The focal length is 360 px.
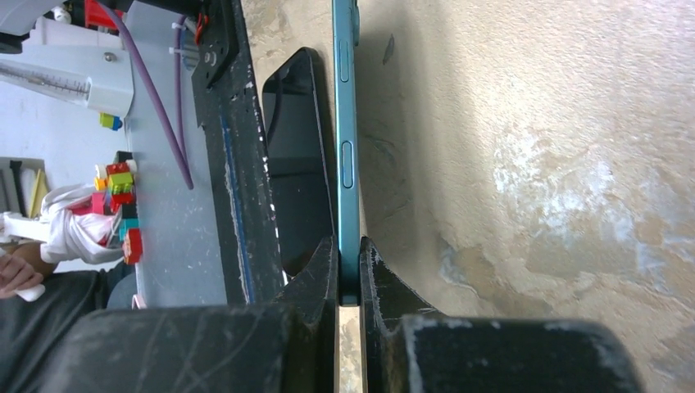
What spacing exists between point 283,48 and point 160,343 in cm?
26.4

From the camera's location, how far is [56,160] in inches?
81.26

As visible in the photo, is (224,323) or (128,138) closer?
(224,323)

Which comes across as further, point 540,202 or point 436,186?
point 436,186

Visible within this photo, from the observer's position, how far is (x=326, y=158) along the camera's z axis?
21.5cm

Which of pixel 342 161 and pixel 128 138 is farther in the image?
pixel 128 138

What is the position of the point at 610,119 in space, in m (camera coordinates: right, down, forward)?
(0.082, -0.026, 0.112)

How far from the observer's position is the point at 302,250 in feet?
0.79

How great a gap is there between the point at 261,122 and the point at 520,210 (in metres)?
0.22

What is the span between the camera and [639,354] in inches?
4.23

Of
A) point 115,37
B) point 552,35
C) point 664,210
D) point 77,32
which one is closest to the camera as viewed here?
point 664,210

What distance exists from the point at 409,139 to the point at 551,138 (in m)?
0.07

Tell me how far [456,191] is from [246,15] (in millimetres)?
264

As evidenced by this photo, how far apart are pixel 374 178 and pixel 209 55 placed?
25.3cm

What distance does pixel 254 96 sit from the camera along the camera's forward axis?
0.30 m

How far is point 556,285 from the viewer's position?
0.12 meters

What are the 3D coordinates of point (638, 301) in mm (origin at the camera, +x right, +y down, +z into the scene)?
(87, 31, 107)

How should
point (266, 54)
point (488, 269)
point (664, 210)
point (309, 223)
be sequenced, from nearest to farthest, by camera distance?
point (664, 210)
point (488, 269)
point (309, 223)
point (266, 54)

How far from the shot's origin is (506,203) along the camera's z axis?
5.43 inches

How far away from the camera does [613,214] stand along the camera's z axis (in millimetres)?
112

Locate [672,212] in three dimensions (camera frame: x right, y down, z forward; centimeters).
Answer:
(9.2, 0.3, 10.1)

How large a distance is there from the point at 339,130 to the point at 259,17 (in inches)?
8.59

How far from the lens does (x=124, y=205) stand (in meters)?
0.67
